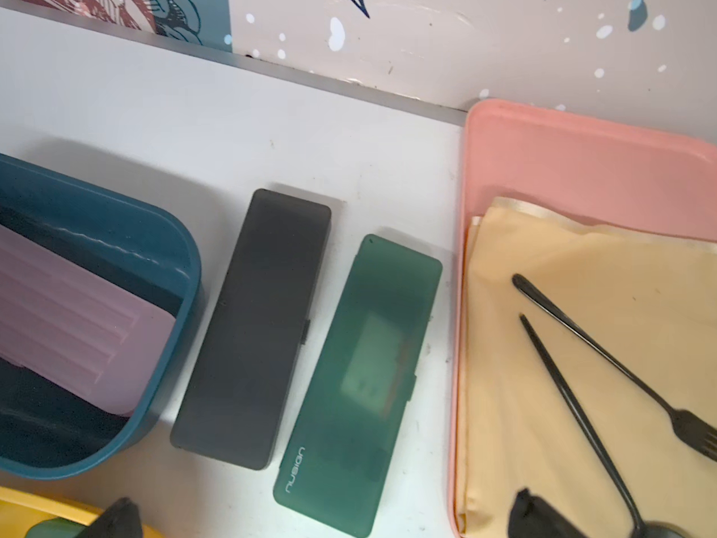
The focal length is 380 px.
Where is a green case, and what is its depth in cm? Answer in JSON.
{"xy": [359, 374], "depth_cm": 27.8}
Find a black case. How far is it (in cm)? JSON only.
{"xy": [251, 326], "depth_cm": 28.0}
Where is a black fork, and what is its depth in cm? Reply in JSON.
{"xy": [696, 432], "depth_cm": 29.5}
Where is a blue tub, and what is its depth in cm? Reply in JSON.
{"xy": [168, 238], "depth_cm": 27.8}
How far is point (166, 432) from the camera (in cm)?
27.6
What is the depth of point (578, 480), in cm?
27.8
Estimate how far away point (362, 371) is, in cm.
27.9
